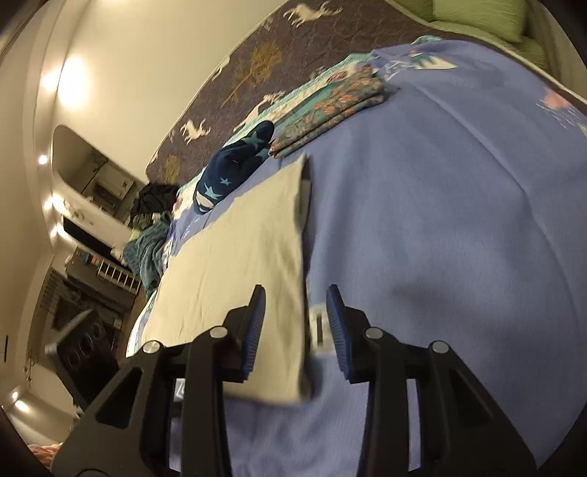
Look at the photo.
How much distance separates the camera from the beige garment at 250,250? Roughly 27.7 cm
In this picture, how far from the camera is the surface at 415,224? Roughly 15.2 cm
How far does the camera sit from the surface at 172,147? Roughly 132.5 cm
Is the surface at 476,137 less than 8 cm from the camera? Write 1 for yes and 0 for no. 0
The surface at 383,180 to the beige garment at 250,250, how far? Roughly 17.5 cm
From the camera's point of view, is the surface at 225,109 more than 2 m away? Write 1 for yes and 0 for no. 0
